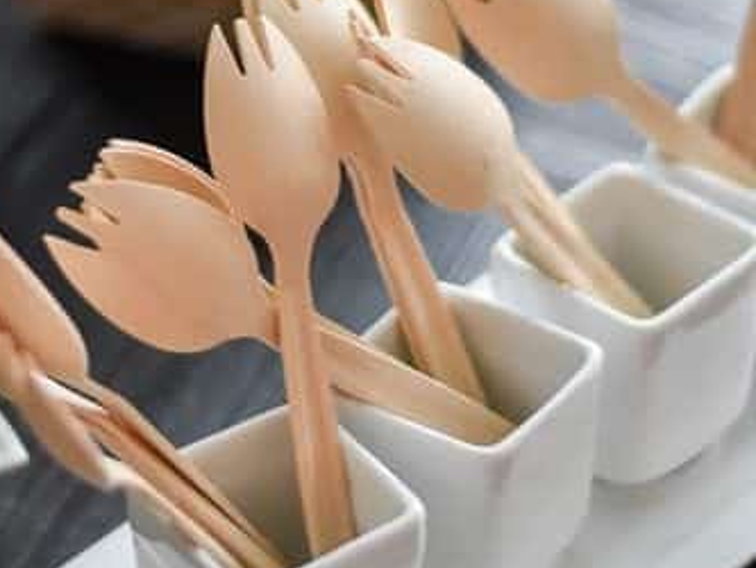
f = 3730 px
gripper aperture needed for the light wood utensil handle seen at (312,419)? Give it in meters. 0.008 meters
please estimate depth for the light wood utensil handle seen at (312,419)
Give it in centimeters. 63.3 centimeters
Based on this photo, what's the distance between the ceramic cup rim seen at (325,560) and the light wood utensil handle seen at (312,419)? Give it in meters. 0.028 meters
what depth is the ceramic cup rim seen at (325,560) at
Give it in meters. 0.616 meters
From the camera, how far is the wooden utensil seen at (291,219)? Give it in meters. 0.636 meters
